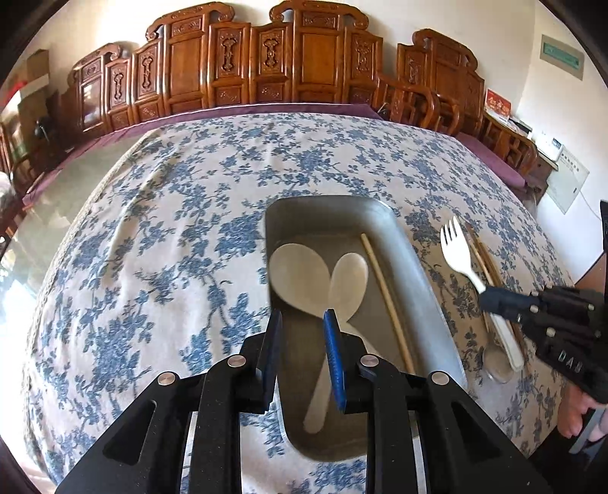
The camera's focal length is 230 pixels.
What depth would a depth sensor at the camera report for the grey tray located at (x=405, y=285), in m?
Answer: Around 0.194 metres.
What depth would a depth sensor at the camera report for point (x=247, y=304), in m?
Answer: Around 0.202 metres.
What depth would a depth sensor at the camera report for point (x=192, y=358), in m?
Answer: Around 0.165 metres.
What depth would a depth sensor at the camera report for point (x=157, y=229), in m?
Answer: Around 0.253 metres.
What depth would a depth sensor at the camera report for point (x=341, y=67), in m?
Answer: Around 0.911 metres.
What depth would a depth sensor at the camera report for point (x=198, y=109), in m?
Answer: Around 0.971 metres.
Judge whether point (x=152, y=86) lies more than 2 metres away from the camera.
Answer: Nope.
